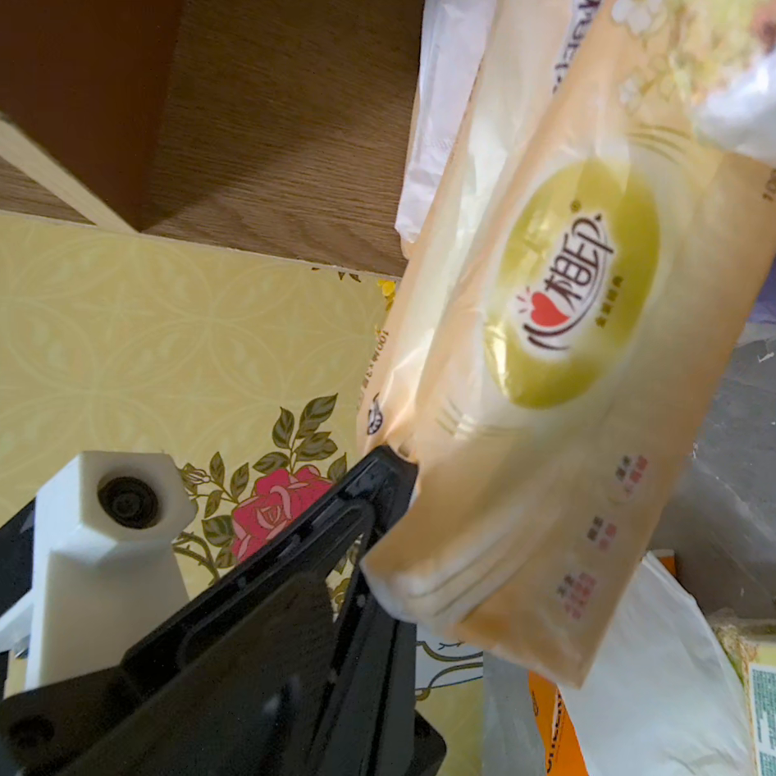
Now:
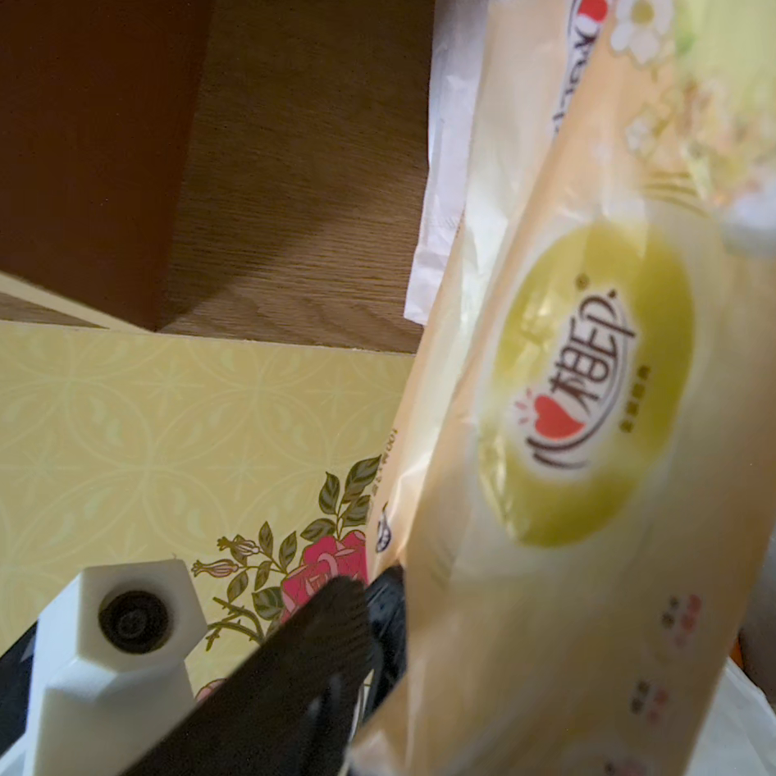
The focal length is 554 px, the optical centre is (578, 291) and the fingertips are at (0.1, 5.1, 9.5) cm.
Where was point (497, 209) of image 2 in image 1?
[498, 141]
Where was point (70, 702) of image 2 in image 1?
[72, 565]
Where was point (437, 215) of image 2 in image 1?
[430, 136]
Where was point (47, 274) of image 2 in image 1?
[65, 151]
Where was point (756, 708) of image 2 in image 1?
[687, 612]
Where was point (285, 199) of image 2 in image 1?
[269, 115]
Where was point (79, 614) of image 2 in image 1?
[81, 489]
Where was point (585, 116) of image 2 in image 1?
[586, 72]
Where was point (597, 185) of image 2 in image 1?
[592, 130]
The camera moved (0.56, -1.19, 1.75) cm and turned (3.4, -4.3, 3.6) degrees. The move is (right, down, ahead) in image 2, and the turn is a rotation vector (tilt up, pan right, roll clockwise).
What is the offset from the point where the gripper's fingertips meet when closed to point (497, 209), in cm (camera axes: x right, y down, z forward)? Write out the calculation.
Match in image 1: (498, 141)
Lens distortion: small, but non-square pixels can throw off triangulation
Estimated depth ≈ 11.6 cm
Right of the camera = (x - centre x) × depth / focal length = (497 - 578) × 11.6 / 554 = -1.7 cm
Down from the camera = (y - centre y) × depth / focal length = (209 - 291) × 11.6 / 554 = -1.7 cm
From the fingertips = (right, down, depth) - fingertips = (-1.7, -1.7, 11.6) - (0.1, 5.1, 9.5) = (-1.8, -6.8, 2.1) cm
If I closed now, would that point be between the fingertips? no
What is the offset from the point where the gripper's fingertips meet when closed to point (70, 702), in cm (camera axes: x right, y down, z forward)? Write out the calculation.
Match in image 1: (72, 565)
Lens distortion: small, but non-square pixels can throw off triangulation
Estimated depth ≈ 14.8 cm
Right of the camera ≈ -13.7 cm
Down from the camera ≈ 10.3 cm
From the fingertips = (right, down, depth) - fingertips = (-13.7, 10.3, 14.8) - (0.1, 5.1, 9.5) = (-13.8, 5.2, 5.3) cm
If I closed now, would that point be between the fingertips? no
